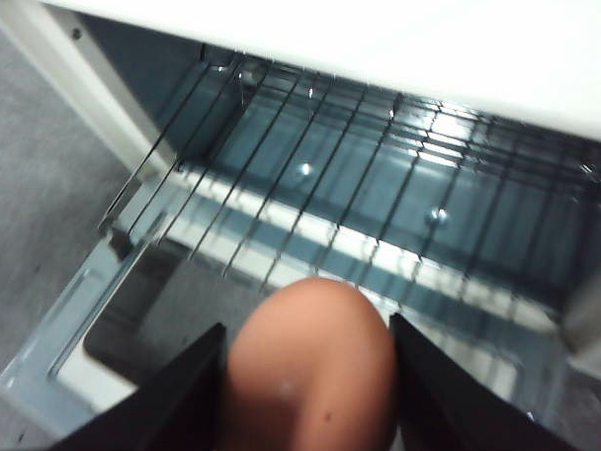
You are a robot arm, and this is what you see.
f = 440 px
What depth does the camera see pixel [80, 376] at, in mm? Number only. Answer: 310
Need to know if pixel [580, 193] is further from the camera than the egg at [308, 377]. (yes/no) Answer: Yes.
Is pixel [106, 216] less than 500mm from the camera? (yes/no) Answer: Yes.
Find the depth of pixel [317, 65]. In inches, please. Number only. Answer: 5.3
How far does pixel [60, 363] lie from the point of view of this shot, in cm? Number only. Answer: 31.7
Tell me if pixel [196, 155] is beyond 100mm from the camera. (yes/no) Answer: Yes.
